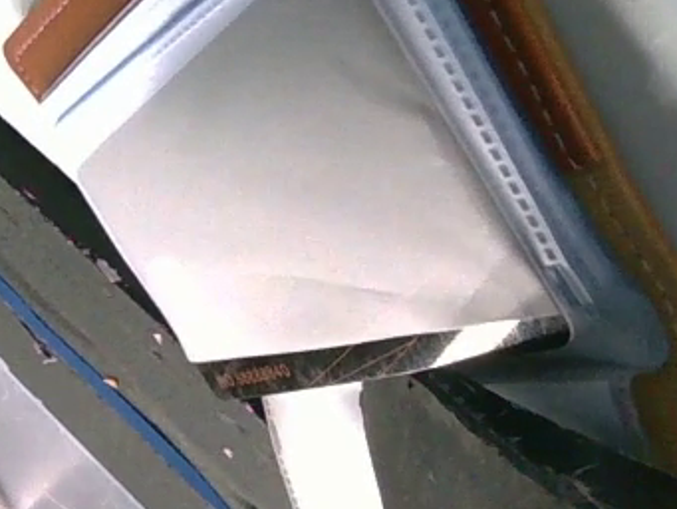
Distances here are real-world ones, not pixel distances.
- dist pixel (614,488) to pixel (467,370)? Answer in a sentence.
- That's roughly 3.8 centimeters.
- I want the one farther from the camera, pixel (407,140) or pixel (8,406). Answer in a sentence.
- Pixel (8,406) is further away.
- distance from camera to pixel (614,488)? Answer in a sentence.
- The depth is 8.6 centimeters.
- Okay, pixel (147,168) versus pixel (417,28): which one's closer to the camera? Tell me briefly.
- Pixel (417,28).
- Pixel (467,370) — depth? Tell me briefly.
- About 12.3 centimeters from the camera.
